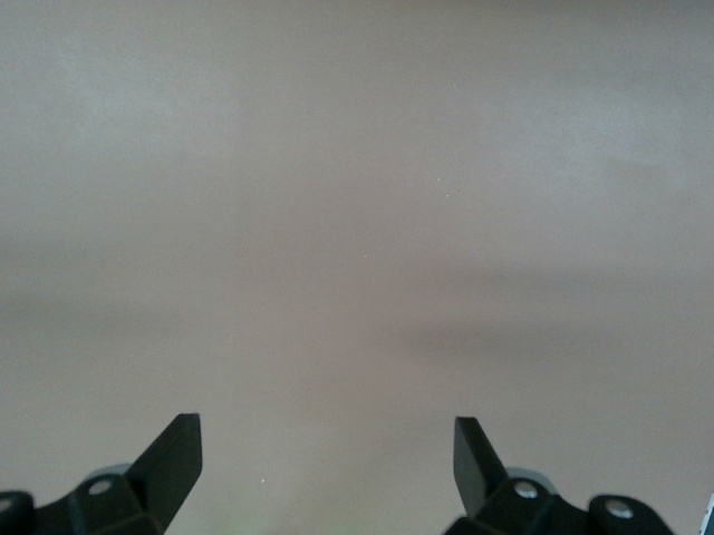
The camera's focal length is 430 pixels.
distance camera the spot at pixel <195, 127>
50.2 cm
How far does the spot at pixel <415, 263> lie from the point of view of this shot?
55.1 cm
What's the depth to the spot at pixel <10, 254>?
52.5 cm
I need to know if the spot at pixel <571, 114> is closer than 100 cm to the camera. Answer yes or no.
yes
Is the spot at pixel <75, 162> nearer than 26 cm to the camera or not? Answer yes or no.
no
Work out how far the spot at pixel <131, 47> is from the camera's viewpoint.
47.9 cm
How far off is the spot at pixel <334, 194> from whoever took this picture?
52.8 cm
